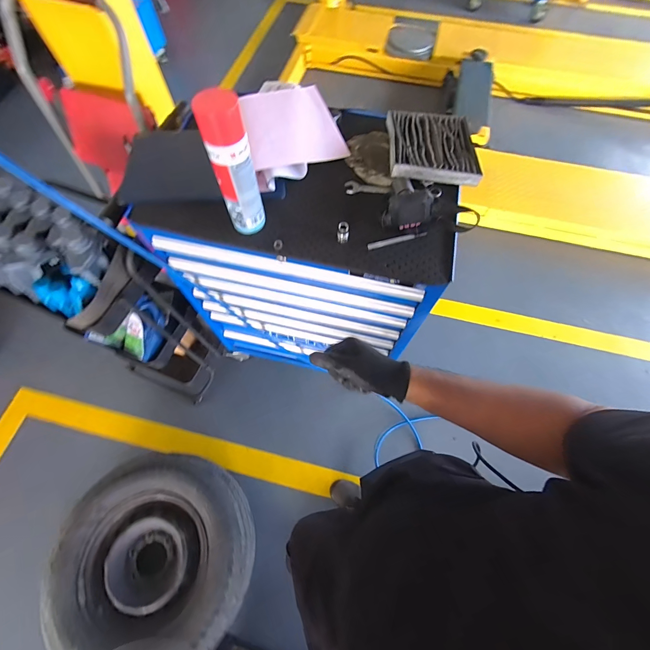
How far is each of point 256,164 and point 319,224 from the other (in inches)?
7.91

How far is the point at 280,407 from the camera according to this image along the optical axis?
1506 millimetres

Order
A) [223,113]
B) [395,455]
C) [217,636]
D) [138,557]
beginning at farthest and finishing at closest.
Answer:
1. [395,455]
2. [138,557]
3. [217,636]
4. [223,113]

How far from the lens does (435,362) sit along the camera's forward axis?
1.95 metres

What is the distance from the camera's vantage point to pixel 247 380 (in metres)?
1.52

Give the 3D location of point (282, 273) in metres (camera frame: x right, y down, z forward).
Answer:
(-0.103, -0.126, 0.761)

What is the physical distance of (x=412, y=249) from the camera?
2.063ft

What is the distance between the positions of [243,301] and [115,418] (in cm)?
107.2

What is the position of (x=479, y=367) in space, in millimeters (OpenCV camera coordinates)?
(915, 252, 1864)

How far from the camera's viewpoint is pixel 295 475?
1.35 meters

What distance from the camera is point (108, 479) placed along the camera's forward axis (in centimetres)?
118.0

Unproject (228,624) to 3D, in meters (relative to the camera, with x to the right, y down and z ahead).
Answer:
(-0.319, 0.985, 1.034)

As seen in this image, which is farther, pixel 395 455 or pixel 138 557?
pixel 395 455

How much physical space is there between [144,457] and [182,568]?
405mm

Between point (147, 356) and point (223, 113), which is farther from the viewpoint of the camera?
point (147, 356)

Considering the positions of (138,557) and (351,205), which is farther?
(138,557)

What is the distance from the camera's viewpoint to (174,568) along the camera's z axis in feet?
3.57

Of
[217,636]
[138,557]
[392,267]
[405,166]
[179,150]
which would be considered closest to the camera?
[392,267]

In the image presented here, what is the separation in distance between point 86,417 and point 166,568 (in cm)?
84.7

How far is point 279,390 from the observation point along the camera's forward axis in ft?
4.93

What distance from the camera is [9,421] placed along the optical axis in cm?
147.0

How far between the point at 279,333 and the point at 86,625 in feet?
3.66

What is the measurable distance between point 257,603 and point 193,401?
0.82 m
